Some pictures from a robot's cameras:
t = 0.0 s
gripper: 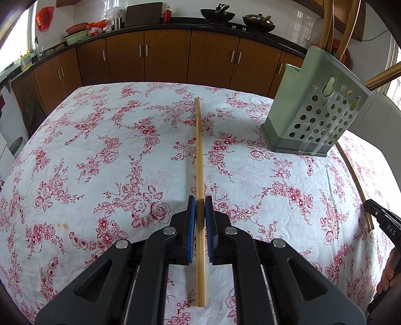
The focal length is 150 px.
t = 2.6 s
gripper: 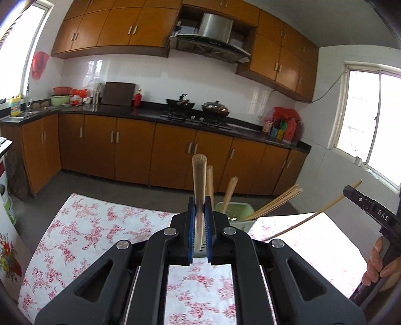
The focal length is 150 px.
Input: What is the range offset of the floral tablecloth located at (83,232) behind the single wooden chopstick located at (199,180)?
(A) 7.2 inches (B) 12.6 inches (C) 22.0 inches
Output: A
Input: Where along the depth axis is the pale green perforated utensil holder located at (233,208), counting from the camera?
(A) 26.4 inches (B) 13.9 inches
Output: B
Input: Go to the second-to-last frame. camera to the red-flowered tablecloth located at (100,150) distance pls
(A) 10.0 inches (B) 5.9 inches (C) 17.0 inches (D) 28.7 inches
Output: B
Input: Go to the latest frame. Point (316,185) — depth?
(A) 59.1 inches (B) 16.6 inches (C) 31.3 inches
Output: A
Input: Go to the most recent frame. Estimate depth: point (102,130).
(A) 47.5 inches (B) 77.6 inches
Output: A
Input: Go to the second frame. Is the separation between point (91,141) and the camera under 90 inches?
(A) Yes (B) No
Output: A
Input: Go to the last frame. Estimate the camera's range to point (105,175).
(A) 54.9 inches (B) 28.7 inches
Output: A
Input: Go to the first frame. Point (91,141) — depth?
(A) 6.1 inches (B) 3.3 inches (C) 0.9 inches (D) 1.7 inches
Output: A
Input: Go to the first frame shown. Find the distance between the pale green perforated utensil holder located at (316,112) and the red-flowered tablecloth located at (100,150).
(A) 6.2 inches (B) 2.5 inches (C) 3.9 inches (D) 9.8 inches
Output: D
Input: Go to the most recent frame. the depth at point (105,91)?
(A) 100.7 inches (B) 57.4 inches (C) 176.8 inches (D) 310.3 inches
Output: B
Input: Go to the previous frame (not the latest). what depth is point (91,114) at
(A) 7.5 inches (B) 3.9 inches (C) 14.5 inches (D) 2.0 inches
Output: A
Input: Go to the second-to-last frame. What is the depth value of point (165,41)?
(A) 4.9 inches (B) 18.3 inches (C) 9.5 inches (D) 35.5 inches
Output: D
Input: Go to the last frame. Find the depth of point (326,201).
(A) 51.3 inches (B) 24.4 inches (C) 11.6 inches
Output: A
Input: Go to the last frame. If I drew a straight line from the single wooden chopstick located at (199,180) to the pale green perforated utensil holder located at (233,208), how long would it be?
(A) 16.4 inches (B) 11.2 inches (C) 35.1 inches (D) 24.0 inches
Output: B
